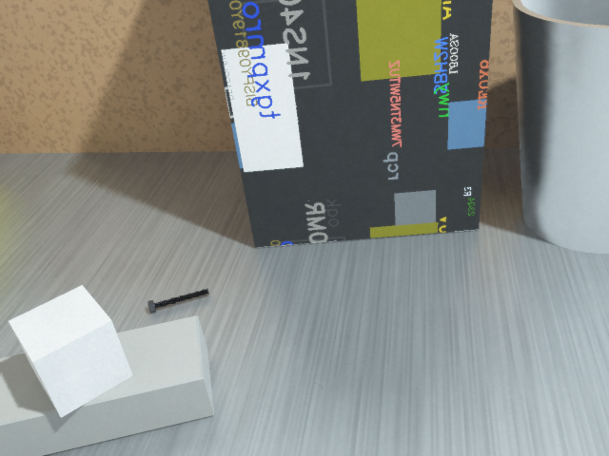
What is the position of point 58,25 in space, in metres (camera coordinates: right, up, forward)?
(-0.139, 0.115, 0.343)

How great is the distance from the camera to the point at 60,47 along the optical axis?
351 millimetres

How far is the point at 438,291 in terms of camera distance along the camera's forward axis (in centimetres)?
24.2

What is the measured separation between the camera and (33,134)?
39.0 cm

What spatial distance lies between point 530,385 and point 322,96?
0.424ft

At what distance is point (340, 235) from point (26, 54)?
22.4cm

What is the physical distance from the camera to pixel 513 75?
31.0 centimetres

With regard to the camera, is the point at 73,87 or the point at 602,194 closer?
the point at 602,194

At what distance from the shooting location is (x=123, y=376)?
0.634 feet

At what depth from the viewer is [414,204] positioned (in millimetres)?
266

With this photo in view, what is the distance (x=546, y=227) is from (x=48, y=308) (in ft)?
0.645

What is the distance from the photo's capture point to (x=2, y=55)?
1.185 feet

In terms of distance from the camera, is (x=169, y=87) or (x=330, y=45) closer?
(x=330, y=45)

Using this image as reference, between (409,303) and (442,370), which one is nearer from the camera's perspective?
(442,370)

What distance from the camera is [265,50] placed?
0.750 feet

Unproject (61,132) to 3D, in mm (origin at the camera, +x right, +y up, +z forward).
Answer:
(-154, 61, 385)

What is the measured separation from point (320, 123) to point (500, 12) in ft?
0.391

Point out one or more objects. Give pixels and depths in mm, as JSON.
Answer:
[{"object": "block", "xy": [71, 349], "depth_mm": 177}]
